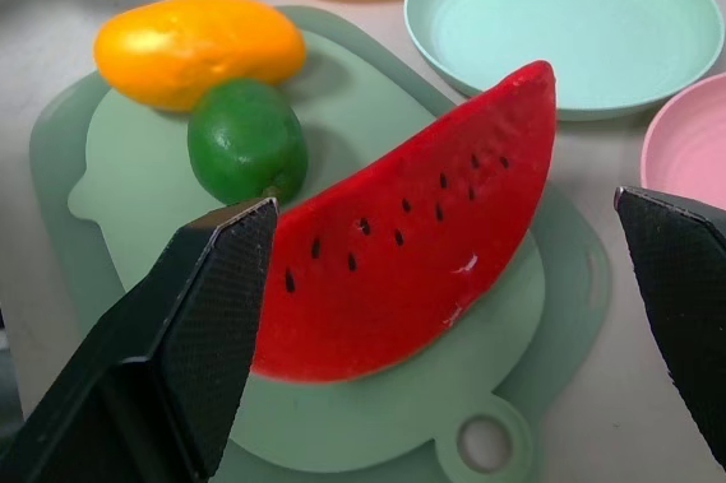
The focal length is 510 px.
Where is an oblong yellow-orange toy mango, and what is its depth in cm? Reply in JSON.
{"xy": [162, 52], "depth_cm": 25.6}
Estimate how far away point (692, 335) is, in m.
0.076
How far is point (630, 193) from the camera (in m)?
0.097
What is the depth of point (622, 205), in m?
0.101
